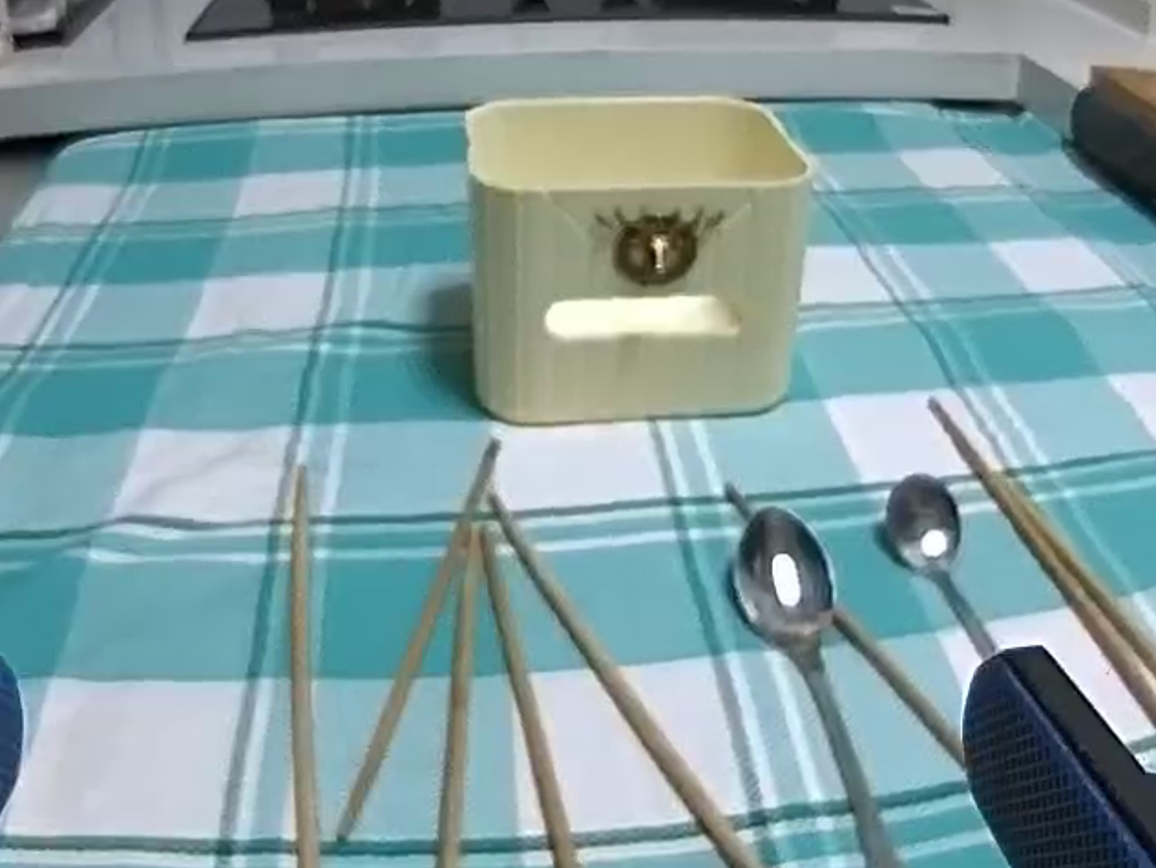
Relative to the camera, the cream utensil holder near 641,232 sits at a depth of 50.1 cm.
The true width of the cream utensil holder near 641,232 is 15.5 cm.
